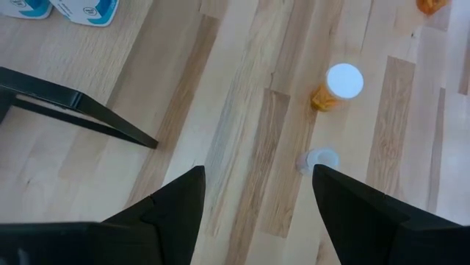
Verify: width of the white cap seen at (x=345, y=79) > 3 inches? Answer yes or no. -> No
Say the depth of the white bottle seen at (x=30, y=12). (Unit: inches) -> 6.9 inches
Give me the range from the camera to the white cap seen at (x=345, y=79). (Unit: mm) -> 285 millimetres
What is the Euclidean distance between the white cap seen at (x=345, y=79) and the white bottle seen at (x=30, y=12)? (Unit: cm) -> 30.5 centimetres
